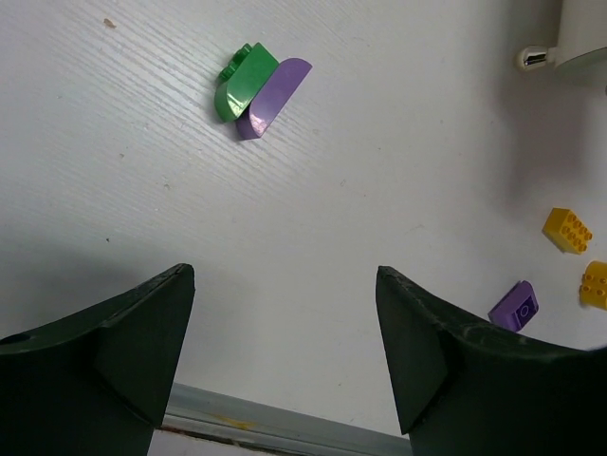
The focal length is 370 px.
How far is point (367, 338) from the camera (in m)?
0.360
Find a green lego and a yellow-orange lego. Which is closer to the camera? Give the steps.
Green lego: pixel (251, 66), depth ≈ 23.9 cm
Yellow-orange lego: pixel (565, 230), depth ≈ 43.5 cm
Depths: 23.9 < 43.5
Closer to the camera: green lego
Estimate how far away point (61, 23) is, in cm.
21.8
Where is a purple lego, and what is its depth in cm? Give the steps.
Position in the image: (517, 308)
Edges: (504, 296), (528, 320)
Size in pixels = √((528 - 504)² + (320 - 296)²) = 34 px
Real size ≈ 3.9 cm
Distance from the camera = focal length · real size / size in pixels = 370 · 3.9 / 34 = 42.4 cm
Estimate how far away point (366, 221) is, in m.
0.336
